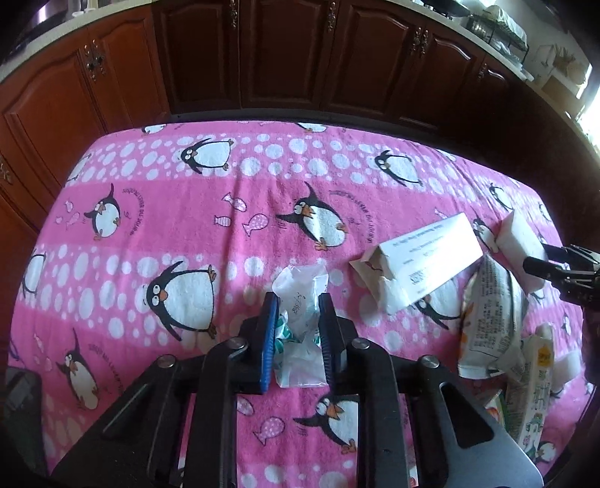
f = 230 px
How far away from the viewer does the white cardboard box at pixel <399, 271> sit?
~13.8 centimetres
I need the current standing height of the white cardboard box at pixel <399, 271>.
~2.0 centimetres
